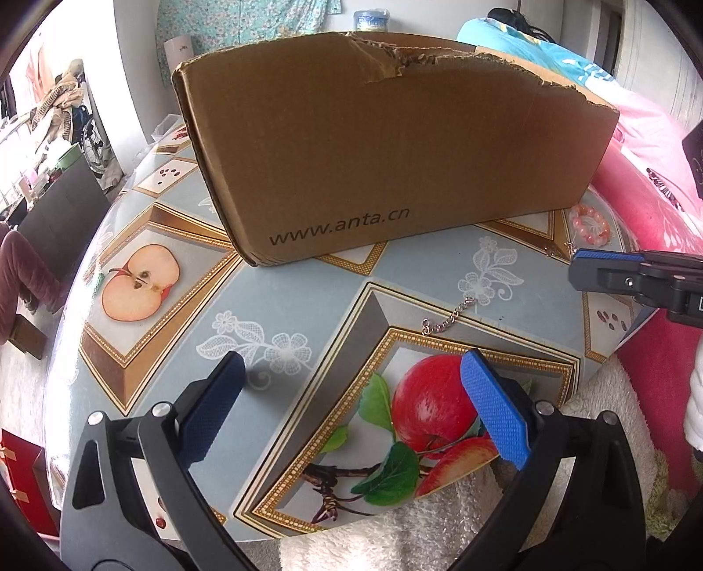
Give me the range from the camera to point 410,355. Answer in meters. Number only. 0.118
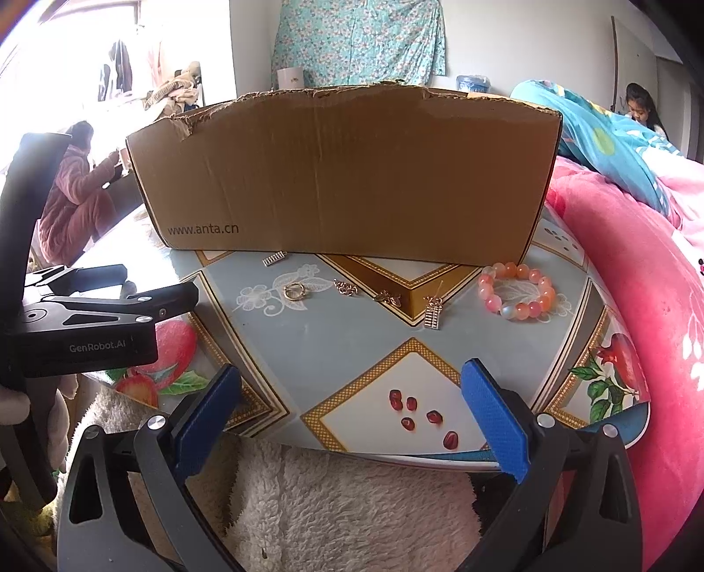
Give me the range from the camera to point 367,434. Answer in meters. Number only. 0.098
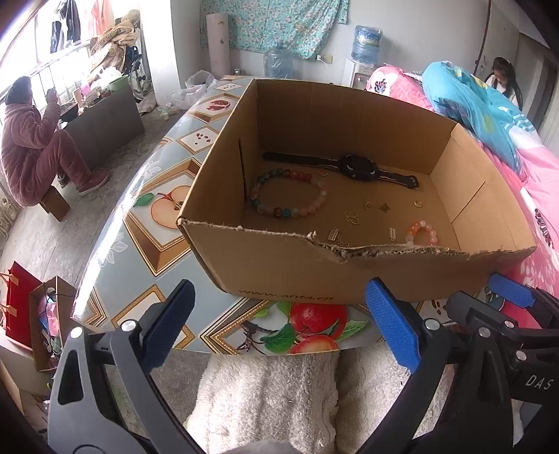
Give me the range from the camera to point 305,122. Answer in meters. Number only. 0.260
